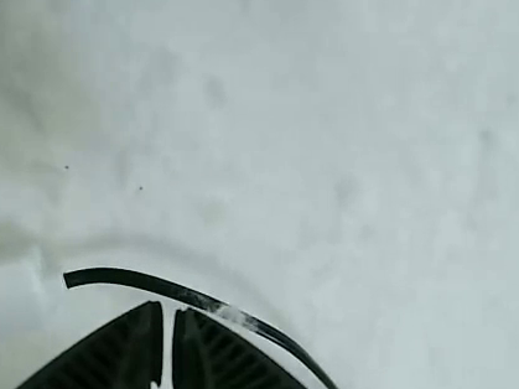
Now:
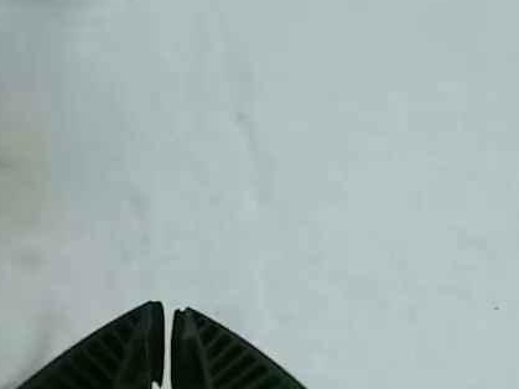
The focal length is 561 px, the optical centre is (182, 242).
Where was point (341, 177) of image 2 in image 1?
out of view
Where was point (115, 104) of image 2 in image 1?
[366, 79]
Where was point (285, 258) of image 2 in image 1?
[463, 291]
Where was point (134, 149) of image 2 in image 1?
[364, 132]
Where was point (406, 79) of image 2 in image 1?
out of view
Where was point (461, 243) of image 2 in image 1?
out of view
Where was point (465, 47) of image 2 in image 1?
out of view
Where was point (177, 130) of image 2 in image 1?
[417, 128]
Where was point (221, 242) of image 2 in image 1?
[407, 255]
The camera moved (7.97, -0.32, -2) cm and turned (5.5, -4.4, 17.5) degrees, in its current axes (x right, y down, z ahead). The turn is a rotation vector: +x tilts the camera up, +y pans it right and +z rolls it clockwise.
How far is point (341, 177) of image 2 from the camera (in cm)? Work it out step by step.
Match in image 1: out of view, so can't triangulate
Estimated depth ~ 20.6 cm
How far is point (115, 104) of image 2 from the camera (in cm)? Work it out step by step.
Match in image 1: (366, 79)
Lens distortion: small
Without the rotation = (366, 79) rotated by (-5.5, 4.4, -17.5) degrees = (359, 78)
Disparity in x = 359 - 115 = 244 px
Pixels from centre = 359 - 182 = 177 px
Depth = (focal length * move right - pixels from centre * move ahead) / disparity = (561 * 7.97 - 177 * (-2)) / 244 = (4471.17 - (-354)) / 244 = 4825.17 / 244 = 19.8 cm
